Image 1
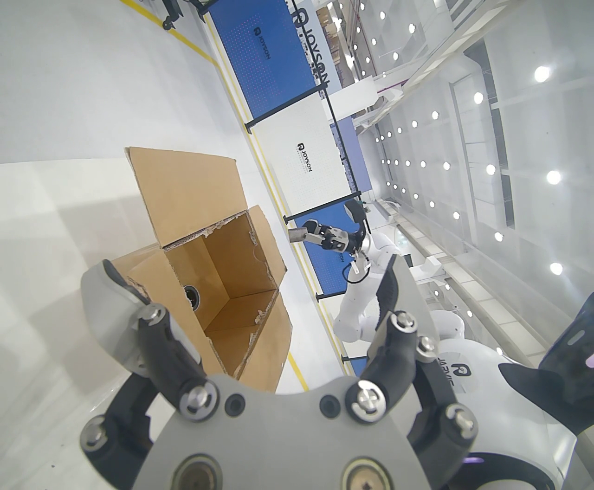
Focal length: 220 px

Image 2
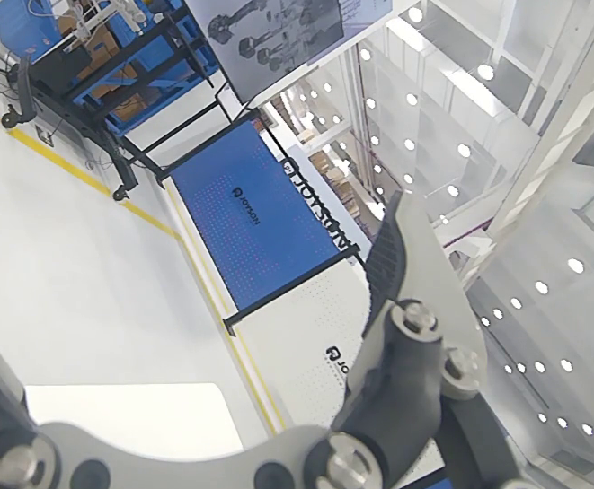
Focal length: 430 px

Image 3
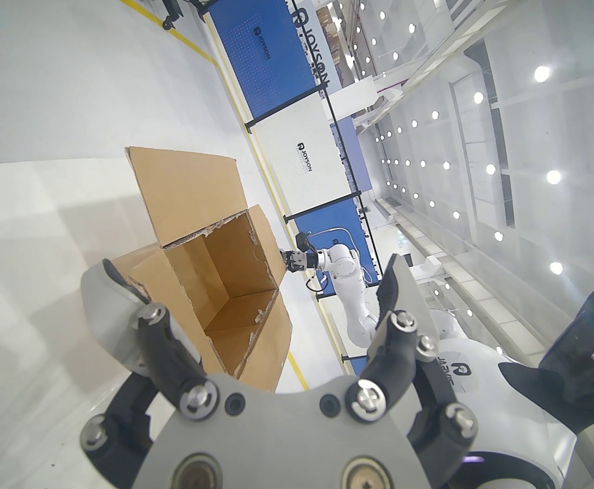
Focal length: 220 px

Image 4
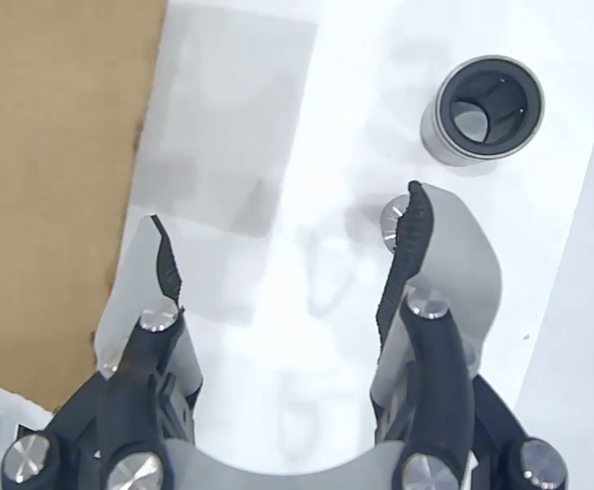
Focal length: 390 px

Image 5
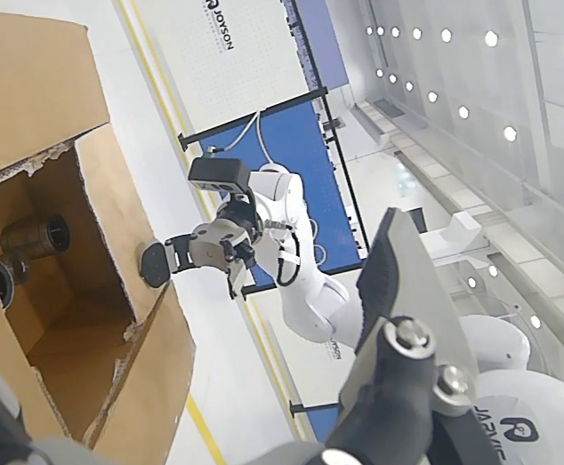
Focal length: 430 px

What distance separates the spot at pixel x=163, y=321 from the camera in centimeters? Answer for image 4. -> 9 centimetres
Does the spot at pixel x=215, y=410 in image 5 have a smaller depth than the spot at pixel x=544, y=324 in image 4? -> no
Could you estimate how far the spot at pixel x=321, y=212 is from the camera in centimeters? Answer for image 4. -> 28 centimetres
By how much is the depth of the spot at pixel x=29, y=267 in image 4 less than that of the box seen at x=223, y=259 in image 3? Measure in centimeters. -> 45 centimetres
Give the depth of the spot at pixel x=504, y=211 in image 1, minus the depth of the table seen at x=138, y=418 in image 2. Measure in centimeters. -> 411 centimetres
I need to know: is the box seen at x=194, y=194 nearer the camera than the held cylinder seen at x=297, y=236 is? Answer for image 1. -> yes
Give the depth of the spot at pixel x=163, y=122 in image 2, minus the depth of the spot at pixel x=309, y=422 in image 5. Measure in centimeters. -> -121 centimetres
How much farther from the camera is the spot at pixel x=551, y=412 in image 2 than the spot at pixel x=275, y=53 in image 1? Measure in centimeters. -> 560 centimetres
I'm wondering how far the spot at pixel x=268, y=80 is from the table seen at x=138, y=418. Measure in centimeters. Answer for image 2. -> 230 centimetres
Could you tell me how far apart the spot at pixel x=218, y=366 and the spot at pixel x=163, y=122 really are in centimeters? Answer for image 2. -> 180 centimetres
